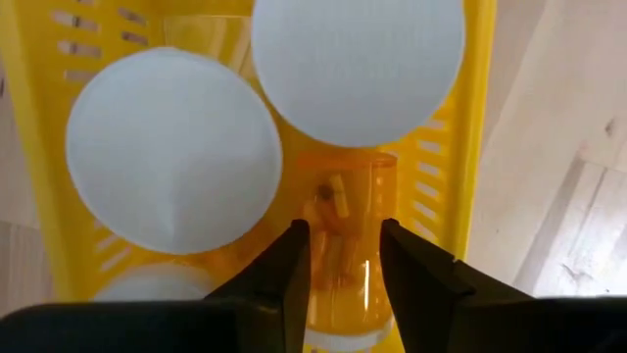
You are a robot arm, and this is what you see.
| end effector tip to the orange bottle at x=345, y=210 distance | 0.9 centimeters |
